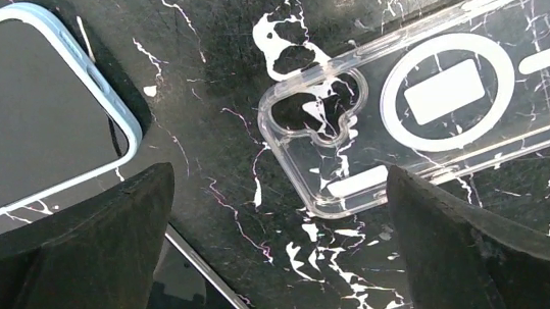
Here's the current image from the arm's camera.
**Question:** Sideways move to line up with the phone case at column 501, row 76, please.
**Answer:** Roughly 9.2 cm right for the phone case at column 501, row 76.

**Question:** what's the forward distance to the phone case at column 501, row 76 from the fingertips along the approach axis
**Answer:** Approximately 4.1 cm.

